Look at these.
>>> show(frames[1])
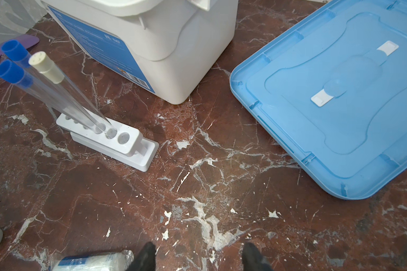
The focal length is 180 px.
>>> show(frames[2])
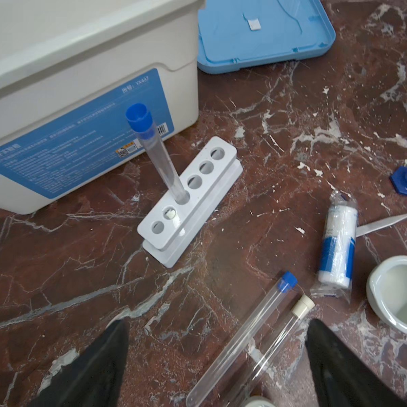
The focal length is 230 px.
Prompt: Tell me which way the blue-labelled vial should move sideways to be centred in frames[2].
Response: left

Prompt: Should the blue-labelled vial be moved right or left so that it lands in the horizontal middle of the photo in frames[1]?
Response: right

